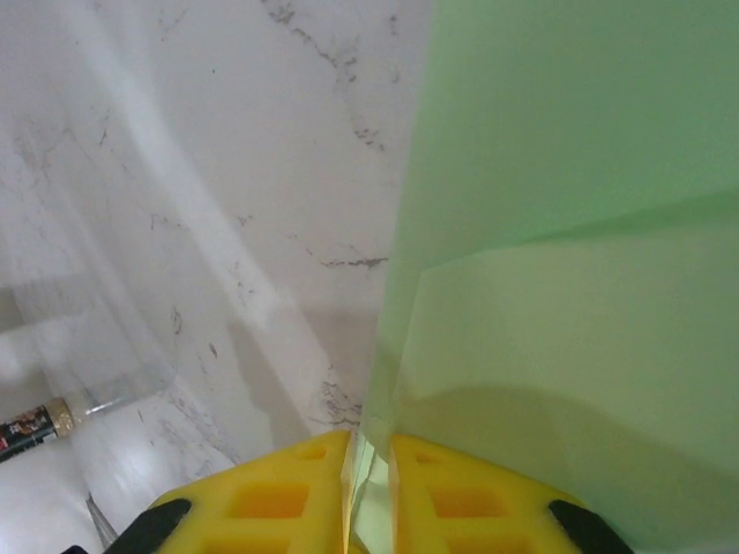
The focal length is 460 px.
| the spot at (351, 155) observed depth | 7.9 centimeters |
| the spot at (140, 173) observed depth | 14.8 centimeters |
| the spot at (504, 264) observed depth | 6.3 centimeters |
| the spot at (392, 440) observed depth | 8.6 centimeters |
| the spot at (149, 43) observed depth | 11.8 centimeters |
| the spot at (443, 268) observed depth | 7.1 centimeters |
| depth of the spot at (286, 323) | 11.1 centimeters |
